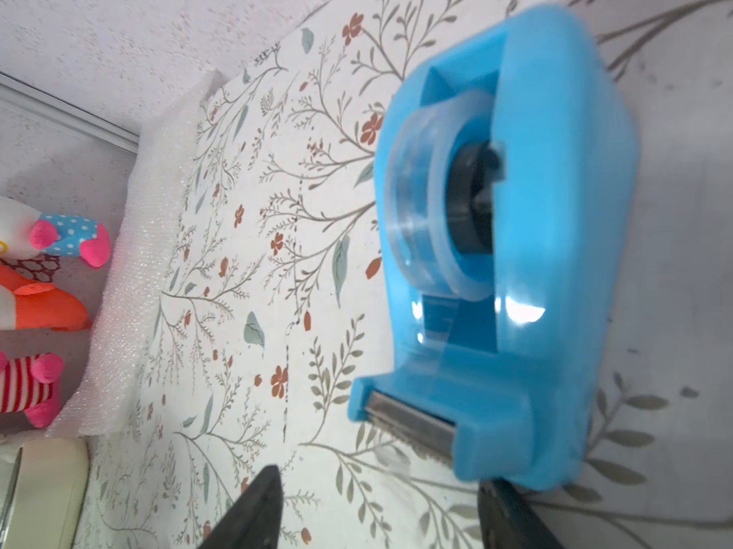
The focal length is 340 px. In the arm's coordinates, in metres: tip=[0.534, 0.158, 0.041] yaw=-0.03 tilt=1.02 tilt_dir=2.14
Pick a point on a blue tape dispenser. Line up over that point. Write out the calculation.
Blue tape dispenser: pixel (506, 162)
Going straight down, the gripper lands at: (431, 477)
Offset right in the image ≈ 0.051 m
Offset up in the image ≈ 0.064 m
Image right, in the arm's axes = (cos(yaw), sin(yaw)) = (cos(-0.03), sin(-0.03)) = (1.000, -0.030)
Image up, in the arm's axes = (-sin(yaw), cos(yaw)) = (0.030, 1.000)
Move = offset right · image right + offset up · image up = 0.051 · (1.000, -0.030) + 0.064 · (0.030, 1.000) = (0.053, 0.062) m
Goal = tip + move = (0.534, 0.158) + (0.053, 0.062) = (0.587, 0.220) m
Length of the move = √(0.053² + 0.062²) = 0.082 m
Lined up before the move (within 0.02 m)? 0.082 ≥ 0.02, so no
